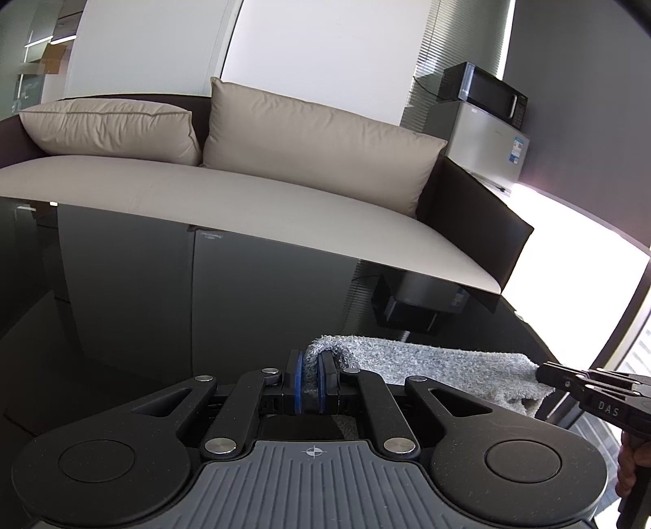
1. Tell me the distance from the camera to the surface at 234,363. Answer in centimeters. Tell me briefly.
The depth is 25.2 cm.
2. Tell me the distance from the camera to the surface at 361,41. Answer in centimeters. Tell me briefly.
The depth is 111.4 cm.
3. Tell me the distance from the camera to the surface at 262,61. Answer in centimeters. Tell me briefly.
The depth is 117.3 cm.
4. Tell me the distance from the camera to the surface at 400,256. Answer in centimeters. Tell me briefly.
The depth is 69.7 cm.
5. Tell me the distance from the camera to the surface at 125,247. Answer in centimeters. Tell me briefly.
The depth is 37.6 cm.
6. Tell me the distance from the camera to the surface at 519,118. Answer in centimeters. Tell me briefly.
The depth is 122.7 cm.
